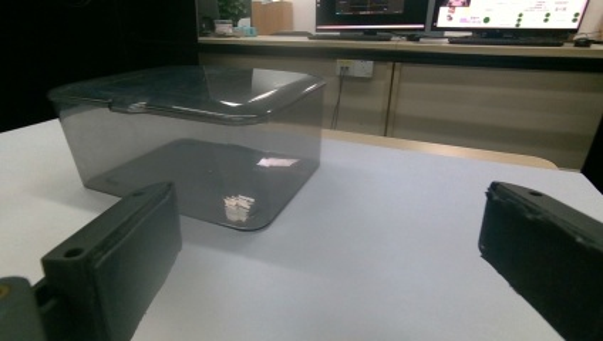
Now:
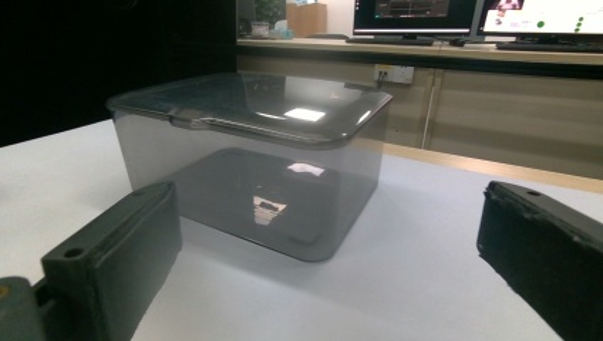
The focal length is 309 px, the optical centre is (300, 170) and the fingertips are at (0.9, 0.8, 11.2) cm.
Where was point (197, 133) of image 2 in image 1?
[136, 118]
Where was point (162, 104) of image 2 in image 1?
[103, 92]
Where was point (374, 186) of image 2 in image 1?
[316, 166]
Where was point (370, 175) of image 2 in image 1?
[309, 155]
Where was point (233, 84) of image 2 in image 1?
[177, 74]
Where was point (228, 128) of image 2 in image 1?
[162, 111]
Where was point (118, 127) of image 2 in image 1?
[62, 119]
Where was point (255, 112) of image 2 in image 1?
[189, 96]
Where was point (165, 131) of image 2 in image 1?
[108, 119]
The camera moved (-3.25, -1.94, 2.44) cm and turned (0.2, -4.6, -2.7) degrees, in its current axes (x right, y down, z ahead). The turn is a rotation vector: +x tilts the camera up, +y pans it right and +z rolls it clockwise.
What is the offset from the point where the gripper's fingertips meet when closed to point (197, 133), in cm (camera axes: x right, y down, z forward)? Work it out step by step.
Match in image 1: (136, 118)
Lens distortion: small
With the camera's turn undone = (136, 118) rotated by (-0.2, 4.6, 2.7) degrees = (169, 114)
Disparity in x = 169 - 197 = -28 px
Pixels from centre = 169 - 300 = -131 px
Depth = (focal length * move right - pixels from centre * move ahead) / disparity = (309 * (-3.25) - (-131) * 2.44) / (-28) = (-1004.25 - (-319.64)) / (-28) = -684.61 / (-28) = 24.5 cm
Right of the camera = (x - centre x) * depth / focal length = (197 - 300) * 24.5 / 309 = -8.2 cm
Down from the camera = (y - centre y) * depth / focal length = (133 - 170) * 24.5 / 309 = -2.9 cm
From the fingertips = (right, down, depth) - fingertips = (-8.2, -2.9, 24.5) - (0.9, 0.8, 11.2) = (-9.1, -3.7, 13.3) cm
Between the fingers? no
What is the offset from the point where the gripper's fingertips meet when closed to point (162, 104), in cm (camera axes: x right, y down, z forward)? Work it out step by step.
Match in image 1: (103, 92)
Lens distortion: small, but the parallax is too slight for a reliable depth
Depth: about 25.5 cm
Right of the camera = (x - centre x) * depth / focal length = (162 - 300) * 25.5 / 309 = -11.4 cm
Down from the camera = (y - centre y) * depth / focal length = (104 - 170) * 25.5 / 309 = -5.4 cm
From the fingertips = (right, down, depth) - fingertips = (-11.4, -5.4, 25.5) - (0.9, 0.8, 11.2) = (-12.3, -6.2, 14.3) cm
Between the fingers? no
